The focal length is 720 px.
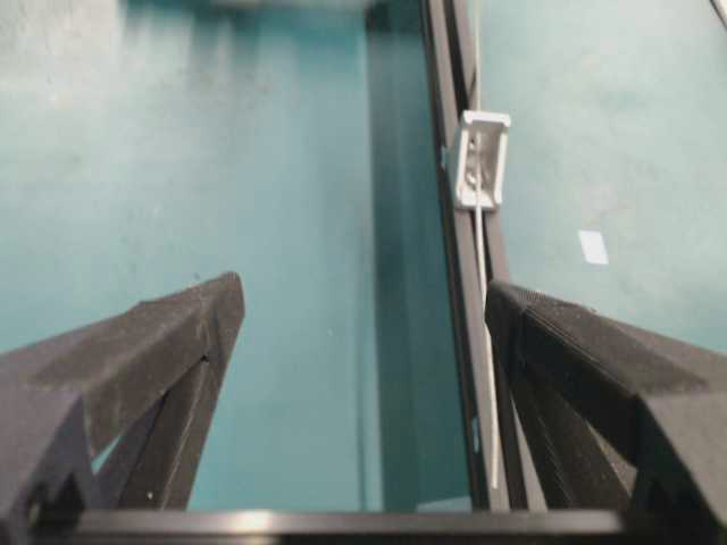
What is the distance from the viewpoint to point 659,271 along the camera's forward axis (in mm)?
335

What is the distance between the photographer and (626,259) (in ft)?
1.106

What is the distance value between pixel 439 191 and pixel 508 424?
0.115 metres

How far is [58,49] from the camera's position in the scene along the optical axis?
14.09 inches

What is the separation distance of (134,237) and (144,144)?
53 millimetres

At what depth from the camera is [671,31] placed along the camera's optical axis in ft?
1.472

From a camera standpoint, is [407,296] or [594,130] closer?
[407,296]

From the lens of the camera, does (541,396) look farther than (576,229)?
No

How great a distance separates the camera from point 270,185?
33.0cm

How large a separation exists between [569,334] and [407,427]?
16.0 cm

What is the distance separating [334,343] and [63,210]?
0.128 m

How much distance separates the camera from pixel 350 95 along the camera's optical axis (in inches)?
14.66

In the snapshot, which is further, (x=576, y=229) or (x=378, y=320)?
(x=576, y=229)

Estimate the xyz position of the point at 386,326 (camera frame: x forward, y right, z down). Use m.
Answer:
(0.297, 0.014, 0.024)

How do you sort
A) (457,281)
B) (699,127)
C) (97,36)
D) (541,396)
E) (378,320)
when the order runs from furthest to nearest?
(699,127) > (97,36) > (378,320) > (457,281) > (541,396)

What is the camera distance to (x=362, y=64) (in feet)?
1.273

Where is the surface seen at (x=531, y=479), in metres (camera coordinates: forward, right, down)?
(0.233, 0.058, 0.068)

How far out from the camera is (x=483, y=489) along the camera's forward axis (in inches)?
9.16

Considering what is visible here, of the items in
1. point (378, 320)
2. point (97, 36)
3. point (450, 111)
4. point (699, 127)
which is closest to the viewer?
point (378, 320)

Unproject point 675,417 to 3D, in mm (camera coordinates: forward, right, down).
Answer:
(89, 40, 18)

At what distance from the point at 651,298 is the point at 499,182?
0.096 m

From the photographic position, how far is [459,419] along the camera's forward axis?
0.278 m

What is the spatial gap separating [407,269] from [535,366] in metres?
0.176
